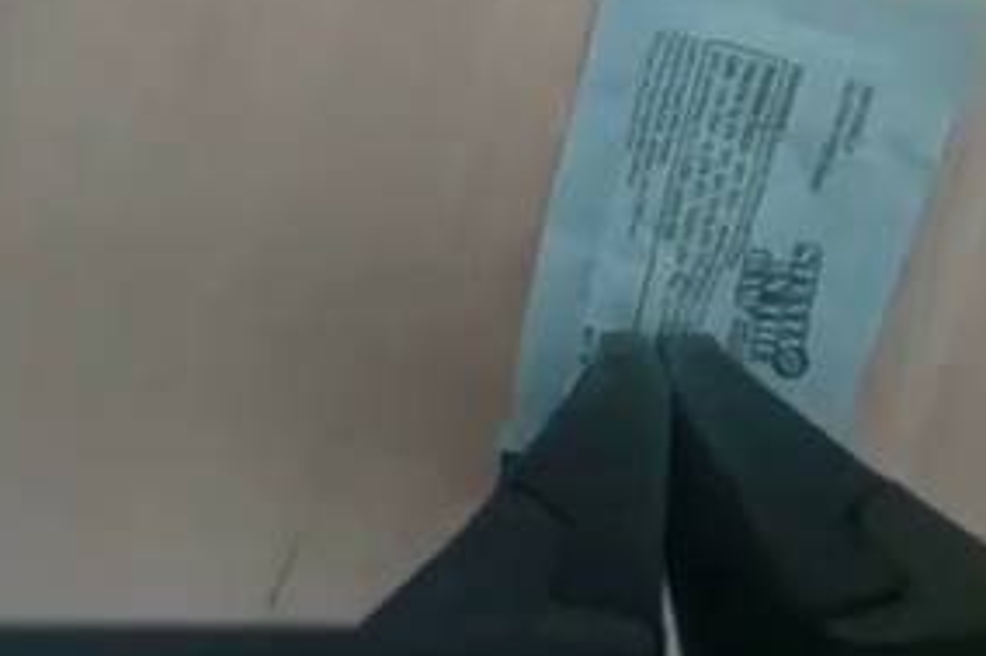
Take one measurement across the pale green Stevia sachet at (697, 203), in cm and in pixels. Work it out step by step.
Physical size ≈ 2.9 cm
Endpoints: (555, 170), (906, 254)
Size in the image = √((906 − 555)² + (254 − 170)²) = 361 px
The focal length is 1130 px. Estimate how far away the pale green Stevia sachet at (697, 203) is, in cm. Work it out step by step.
Depth = focal length × physical size ÷ size in the image = 1130 × 2.9 ÷ 361 = 9.1 cm
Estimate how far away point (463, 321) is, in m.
0.087
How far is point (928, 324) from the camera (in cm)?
9.2
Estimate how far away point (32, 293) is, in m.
0.083
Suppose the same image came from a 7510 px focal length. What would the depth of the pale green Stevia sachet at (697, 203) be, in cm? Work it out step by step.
Depth = focal length × physical size ÷ size in the image = 7510 × 2.9 ÷ 361 = 60.3 cm
